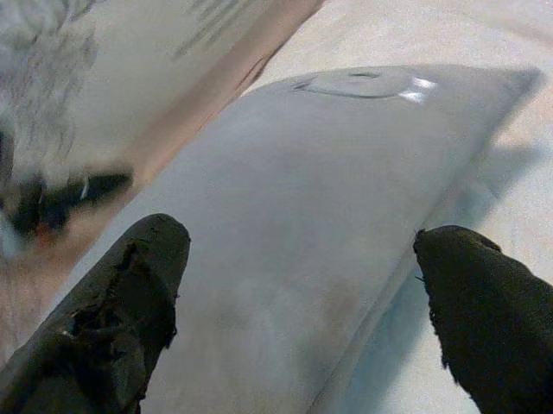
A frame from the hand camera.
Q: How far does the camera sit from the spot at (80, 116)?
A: about 537 mm
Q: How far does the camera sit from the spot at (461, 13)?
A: about 511 mm
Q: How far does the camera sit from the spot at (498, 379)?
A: about 69 mm
